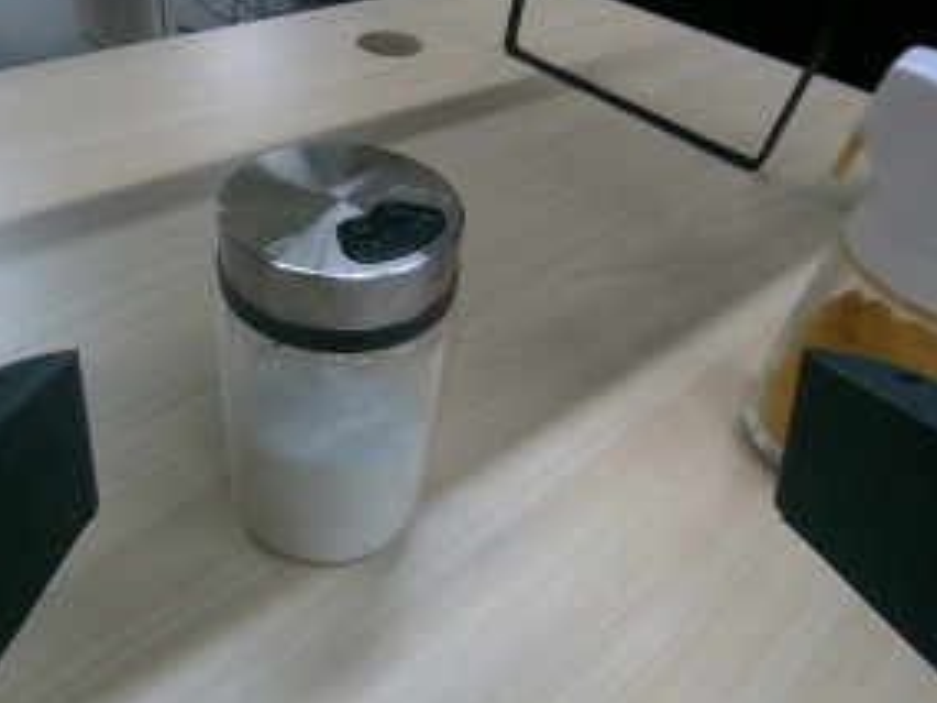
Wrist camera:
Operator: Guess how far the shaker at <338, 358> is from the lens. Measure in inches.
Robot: I'd estimate 7.3 inches.
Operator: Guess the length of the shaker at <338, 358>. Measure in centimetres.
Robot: My estimate is 13.6 centimetres.
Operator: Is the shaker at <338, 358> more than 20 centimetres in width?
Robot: no
